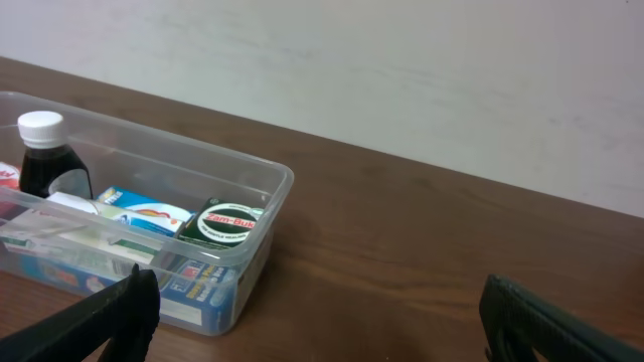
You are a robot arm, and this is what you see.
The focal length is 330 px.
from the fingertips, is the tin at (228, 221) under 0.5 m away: yes
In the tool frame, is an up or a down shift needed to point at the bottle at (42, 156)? down
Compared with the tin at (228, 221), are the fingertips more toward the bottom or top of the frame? bottom
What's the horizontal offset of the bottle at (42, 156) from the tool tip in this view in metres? left 0.239 m
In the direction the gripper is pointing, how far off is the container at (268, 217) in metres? 0.151 m
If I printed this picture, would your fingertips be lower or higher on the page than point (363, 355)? higher
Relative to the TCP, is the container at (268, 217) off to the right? no
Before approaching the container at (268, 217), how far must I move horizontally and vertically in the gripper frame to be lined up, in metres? left 0.041 m, down 0.064 m
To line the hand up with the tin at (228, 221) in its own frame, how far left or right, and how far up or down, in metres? left 0.084 m, down 0.088 m
